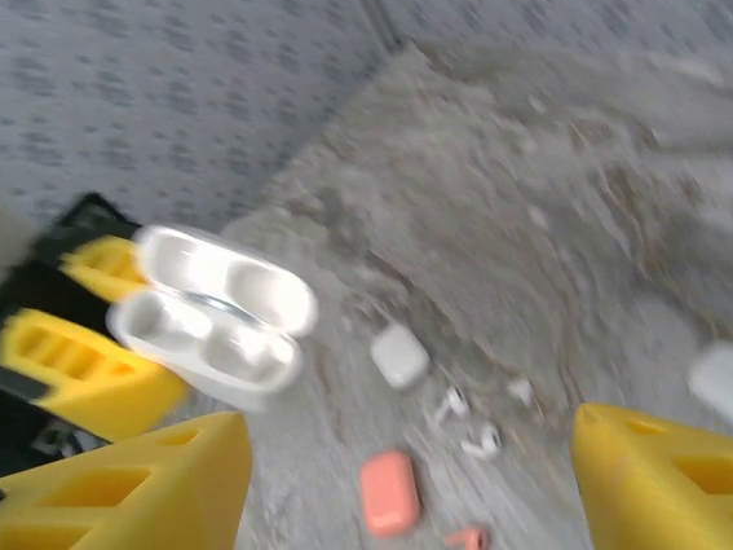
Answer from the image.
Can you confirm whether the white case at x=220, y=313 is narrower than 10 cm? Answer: yes
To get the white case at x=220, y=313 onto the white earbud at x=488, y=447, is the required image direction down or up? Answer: down
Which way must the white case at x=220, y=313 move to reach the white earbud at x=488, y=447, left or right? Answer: right
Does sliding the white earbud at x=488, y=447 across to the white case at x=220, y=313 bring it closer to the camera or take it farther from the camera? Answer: closer
